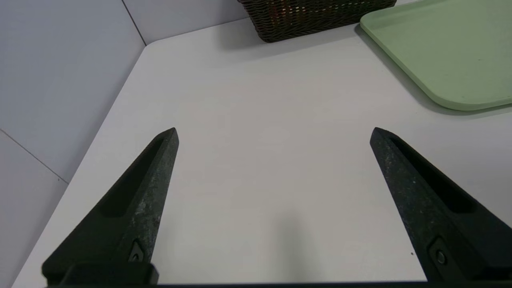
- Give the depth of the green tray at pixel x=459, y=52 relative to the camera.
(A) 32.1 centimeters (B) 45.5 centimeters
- A
